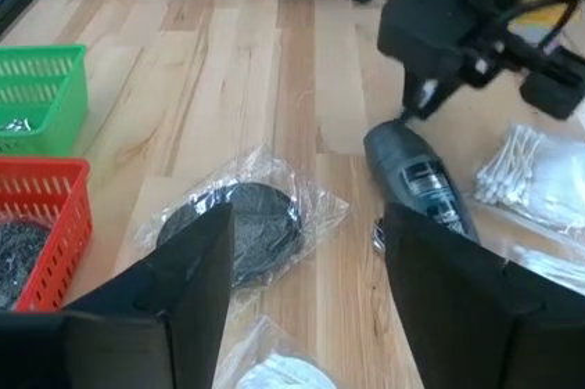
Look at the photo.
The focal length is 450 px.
The separation between the fingertips and the bagged dark disc at (264, 208) measures 20.3 cm.
